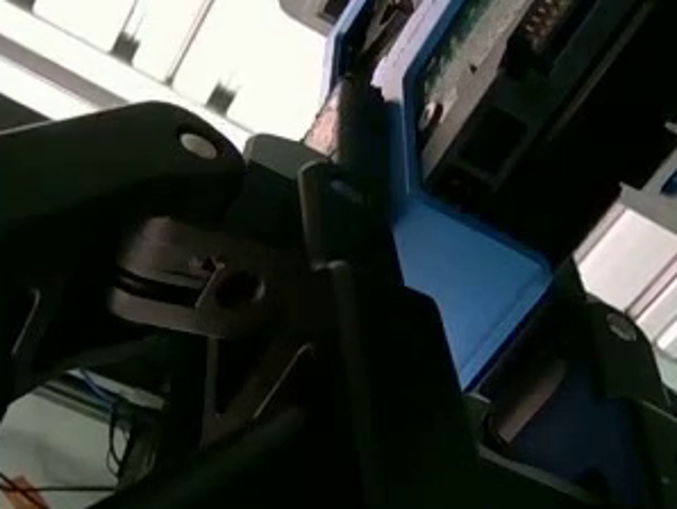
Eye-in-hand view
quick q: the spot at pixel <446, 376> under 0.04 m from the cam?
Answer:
Nope
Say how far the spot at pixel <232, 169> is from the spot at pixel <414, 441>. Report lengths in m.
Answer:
~0.047 m
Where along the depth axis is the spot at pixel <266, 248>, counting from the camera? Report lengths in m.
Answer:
~0.111 m
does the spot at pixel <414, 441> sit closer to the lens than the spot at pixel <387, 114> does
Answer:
Yep
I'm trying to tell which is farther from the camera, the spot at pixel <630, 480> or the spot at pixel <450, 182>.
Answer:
The spot at pixel <450, 182>
